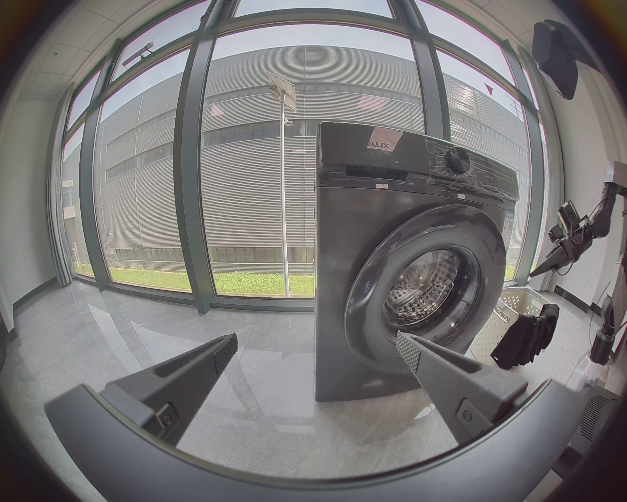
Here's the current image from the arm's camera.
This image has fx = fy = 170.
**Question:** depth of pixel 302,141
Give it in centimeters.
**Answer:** 83.4

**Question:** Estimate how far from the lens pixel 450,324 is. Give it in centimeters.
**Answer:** 39.8

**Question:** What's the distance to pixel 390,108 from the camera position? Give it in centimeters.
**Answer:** 76.5

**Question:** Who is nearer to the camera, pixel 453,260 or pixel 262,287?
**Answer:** pixel 453,260

